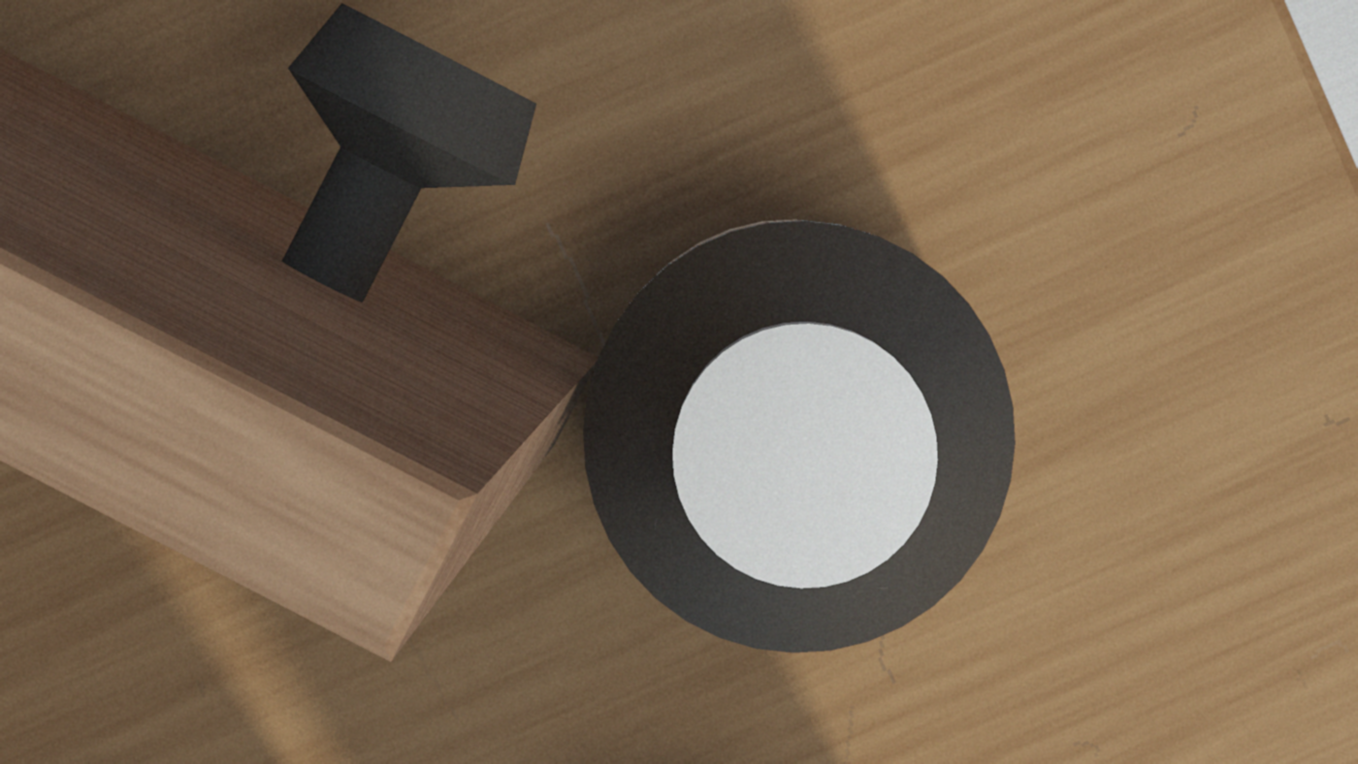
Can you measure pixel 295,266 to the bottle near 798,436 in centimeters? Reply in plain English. Around 6.4 centimeters.
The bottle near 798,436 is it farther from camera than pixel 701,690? No
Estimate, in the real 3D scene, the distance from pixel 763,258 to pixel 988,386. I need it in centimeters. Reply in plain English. Estimated: 3.2 centimeters.
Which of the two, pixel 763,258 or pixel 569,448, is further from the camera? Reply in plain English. Pixel 569,448, it's more distant.
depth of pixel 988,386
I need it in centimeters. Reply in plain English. Roughly 64.0 centimeters.
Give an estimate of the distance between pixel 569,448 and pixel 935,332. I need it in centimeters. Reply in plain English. Roughly 13.7 centimeters in a straight line.
